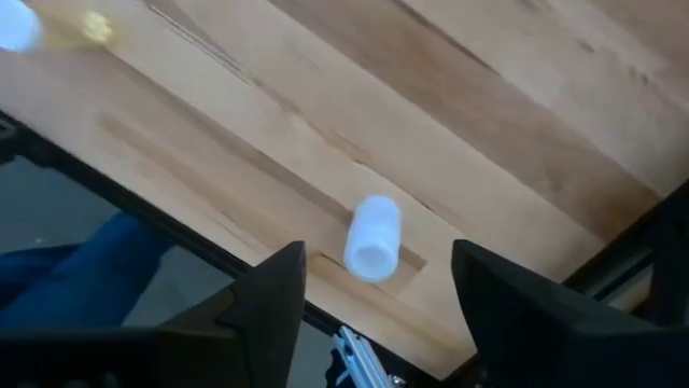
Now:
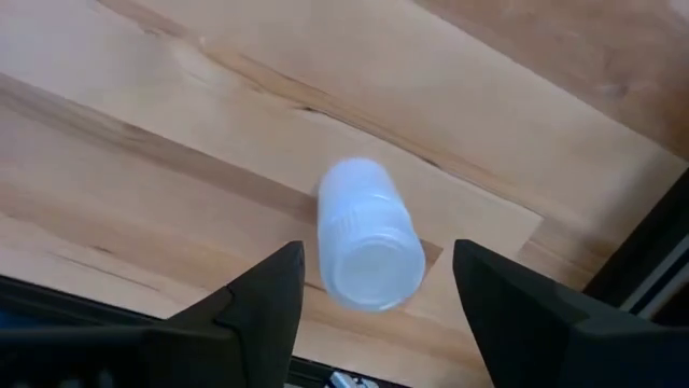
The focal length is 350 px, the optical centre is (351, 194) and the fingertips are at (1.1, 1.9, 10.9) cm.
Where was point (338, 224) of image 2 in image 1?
[359, 231]
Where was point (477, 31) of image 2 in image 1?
[465, 137]
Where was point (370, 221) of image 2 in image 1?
[374, 233]
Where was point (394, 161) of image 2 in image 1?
[403, 201]
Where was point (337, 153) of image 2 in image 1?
[371, 190]
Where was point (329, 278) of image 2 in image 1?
[348, 261]
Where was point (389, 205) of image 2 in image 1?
[387, 227]
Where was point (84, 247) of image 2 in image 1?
[218, 212]
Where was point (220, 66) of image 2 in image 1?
[313, 129]
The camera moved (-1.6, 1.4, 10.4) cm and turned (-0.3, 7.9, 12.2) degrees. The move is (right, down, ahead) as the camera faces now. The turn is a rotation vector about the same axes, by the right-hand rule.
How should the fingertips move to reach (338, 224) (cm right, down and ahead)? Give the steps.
In image 1: (359, 231)
Lens distortion: small, but there's too little parallax to triangulate reliably
Estimated depth ≈ 11.0 cm
Right of the camera = (x - centre x) · depth / focal length = (338 - 351) · 11.0 / 350 = -0.4 cm
Down from the camera = (y - centre y) · depth / focal length = (224 - 194) · 11.0 / 350 = 0.9 cm
Offset = (right, down, depth) - fingertips = (-0.4, 0.9, 11.0) - (1.1, 1.9, 10.9) = (-1.5, -1.0, 0.1) cm
Would the fingertips close on that exact spot? yes
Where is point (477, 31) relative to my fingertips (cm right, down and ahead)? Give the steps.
In image 1: (465, 137)
Lens distortion: small
With the camera's turn undone = (465, 137) rotated by (0.3, -7.9, -12.2) degrees = (400, 120)
Disparity in y = 120 - 31 = 89 px
Pixels from centre = 120 - 194 = -74 px
Depth = (focal length · move down - pixels from centre · move ahead) / disparity = (350 · 1.4 - (-74) · 10.4) / 89 = (490 - (-769.6)) / 89 = 1259.6 / 89 = 14.2 cm
Right of the camera = (x - centre x) · depth / focal length = (477 - 351) · 14.2 / 350 = 5.1 cm
Down from the camera = (y - centre y) · depth / focal length = (31 - 194) · 14.2 / 350 = -6.6 cm
Offset = (right, down, depth) - fingertips = (5.1, -6.6, 14.2) - (1.1, 1.9, 10.9) = (4.0, -8.5, 3.3) cm
Would the fingertips close on that exact spot? no
